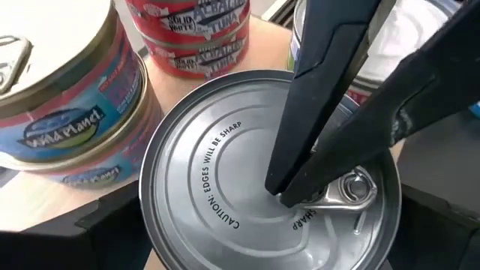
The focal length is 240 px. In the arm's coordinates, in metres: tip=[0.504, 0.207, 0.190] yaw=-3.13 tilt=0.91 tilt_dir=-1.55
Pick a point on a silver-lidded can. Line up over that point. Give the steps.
Silver-lidded can: pixel (247, 187)
Spot straight below the gripper: (264, 179)
Error right in the picture: about -0.008 m
Error up in the picture: about -0.014 m
Picture right, in the arm's axes = (cos(yaw), sin(yaw)) = (cos(-3.13), sin(-3.13)) = (-1.000, -0.012)
Picture up, in the arm's axes = (-sin(yaw), cos(yaw)) = (0.012, -1.000)
Move = error right * picture right + error up * picture up = -0.008 * (-1.000, -0.012) + (-0.014) * (0.012, -1.000) = (0.008, 0.014) m
Target = tip + move = (0.504, 0.207) + (0.008, 0.014) = (0.512, 0.221) m
Length of the move = sqrt(0.008^2 + 0.014^2) = 0.016 m
Lined up to begin with (within 0.02 m)? 0.016 < 0.02, so yes
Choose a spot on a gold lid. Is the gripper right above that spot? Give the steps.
Gold lid: pixel (66, 49)
Spot straight below the gripper: (264, 179)
Error right in the picture: about -0.076 m
Error up in the picture: about 0.033 m
Picture right, in the arm's axes = (cos(yaw), sin(yaw)) = (cos(-3.13), sin(-3.13)) = (-1.000, -0.012)
Picture up, in the arm's axes = (-sin(yaw), cos(yaw)) = (0.012, -1.000)
Move = error right * picture right + error up * picture up = -0.076 * (-1.000, -0.012) + 0.033 * (0.012, -1.000) = (0.076, -0.032) m
Target = tip + move = (0.504, 0.207) + (0.076, -0.032) = (0.580, 0.175) m
Length of the move = sqrt(0.076^2 + (-0.032)^2) = 0.082 m
Lined up (within 0.02 m)? 0.082 >= 0.02, so no
